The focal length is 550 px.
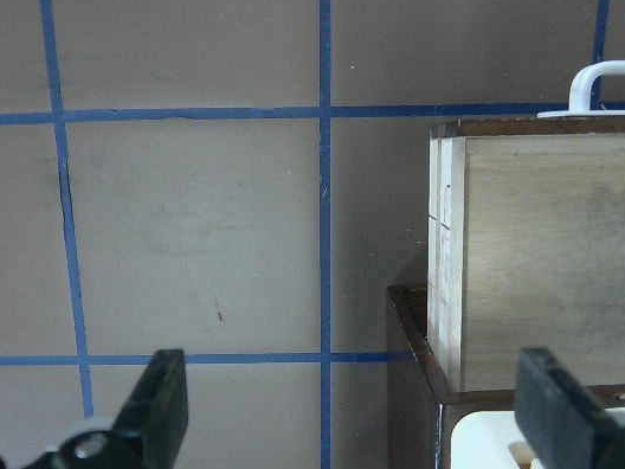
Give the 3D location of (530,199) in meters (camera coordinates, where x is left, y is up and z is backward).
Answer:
(-0.151, 0.024, -0.382)

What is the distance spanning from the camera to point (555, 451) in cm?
12.0

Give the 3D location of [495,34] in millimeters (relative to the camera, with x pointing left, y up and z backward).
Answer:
(-158, 173, -475)

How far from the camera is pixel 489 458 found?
28.6 cm

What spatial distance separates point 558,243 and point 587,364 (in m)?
0.093

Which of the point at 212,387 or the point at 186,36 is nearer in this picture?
the point at 186,36

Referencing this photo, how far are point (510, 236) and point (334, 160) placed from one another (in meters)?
0.177

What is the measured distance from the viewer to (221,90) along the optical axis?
48.4 cm

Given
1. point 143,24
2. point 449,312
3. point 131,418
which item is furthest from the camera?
point 143,24

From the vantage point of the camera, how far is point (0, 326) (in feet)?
1.751

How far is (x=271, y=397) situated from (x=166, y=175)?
0.239m

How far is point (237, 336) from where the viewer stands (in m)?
0.537

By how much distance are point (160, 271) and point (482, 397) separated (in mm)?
318

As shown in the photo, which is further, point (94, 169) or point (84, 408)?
point (84, 408)

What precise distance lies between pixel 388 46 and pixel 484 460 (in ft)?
1.106

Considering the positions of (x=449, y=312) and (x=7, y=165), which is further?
(x=7, y=165)

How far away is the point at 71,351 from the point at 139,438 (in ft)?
1.578

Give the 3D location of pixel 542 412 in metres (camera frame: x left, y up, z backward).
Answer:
(-0.052, -0.040, -0.127)

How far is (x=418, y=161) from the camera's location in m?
0.500

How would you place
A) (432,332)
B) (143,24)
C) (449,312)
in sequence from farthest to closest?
(143,24)
(432,332)
(449,312)

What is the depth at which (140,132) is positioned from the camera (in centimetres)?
49.2

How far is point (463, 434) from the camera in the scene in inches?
12.44

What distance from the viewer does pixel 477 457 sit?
0.296 metres
